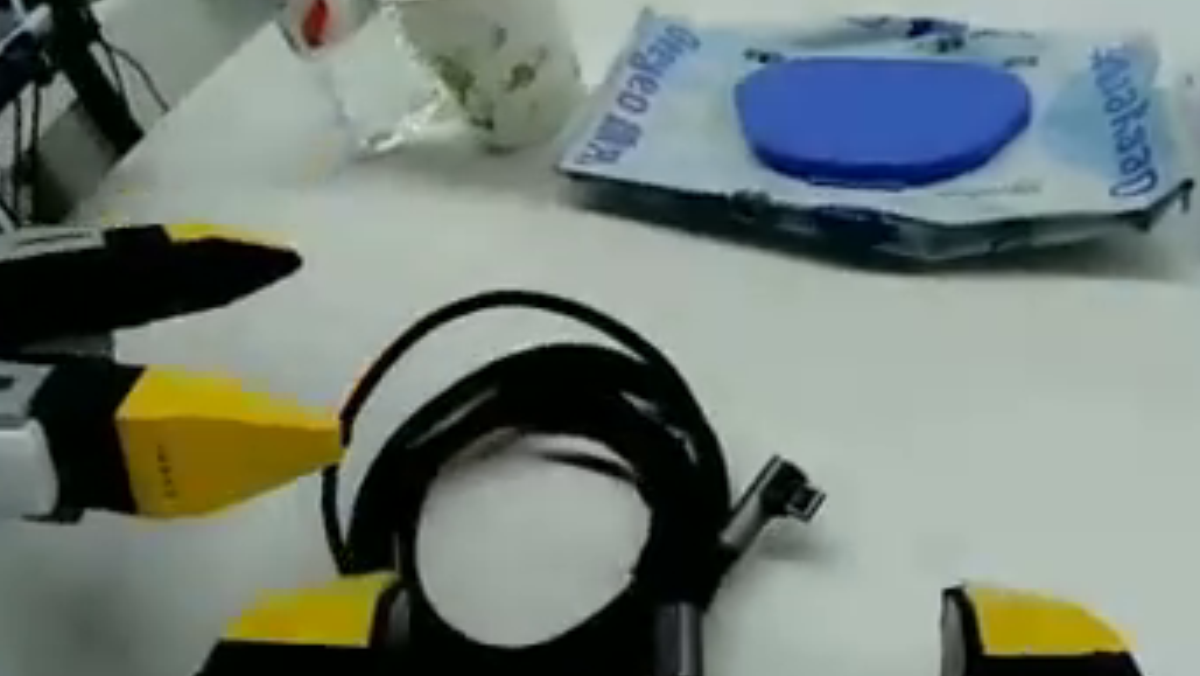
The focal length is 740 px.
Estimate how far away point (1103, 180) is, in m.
0.192
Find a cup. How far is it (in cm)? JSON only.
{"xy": [481, 15], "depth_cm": 26.0}
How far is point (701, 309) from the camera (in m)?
0.222
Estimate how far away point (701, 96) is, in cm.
28.7
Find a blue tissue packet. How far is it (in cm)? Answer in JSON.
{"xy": [659, 148], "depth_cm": 26.9}
